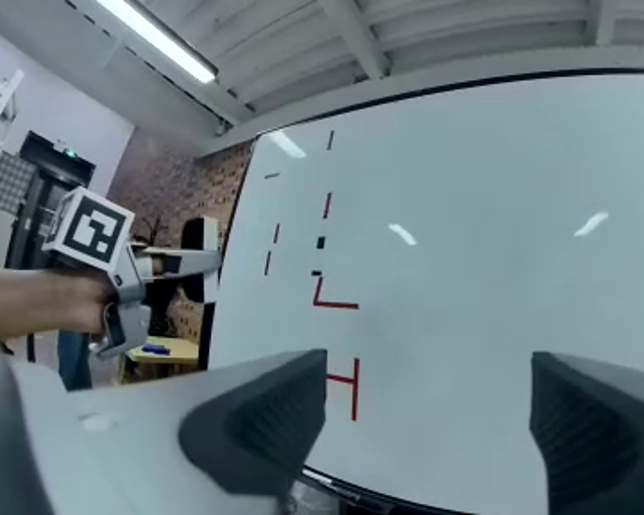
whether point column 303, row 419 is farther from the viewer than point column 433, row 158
No
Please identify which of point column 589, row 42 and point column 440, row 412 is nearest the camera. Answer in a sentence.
Point column 440, row 412 is closest.
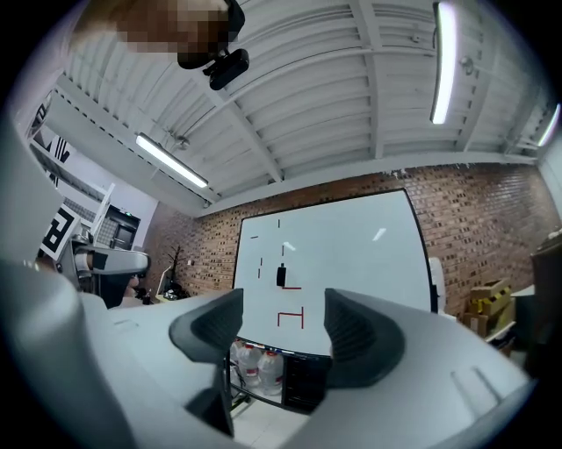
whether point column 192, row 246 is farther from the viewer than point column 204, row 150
Yes
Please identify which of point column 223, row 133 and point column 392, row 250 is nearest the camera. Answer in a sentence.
Point column 392, row 250 is closest.
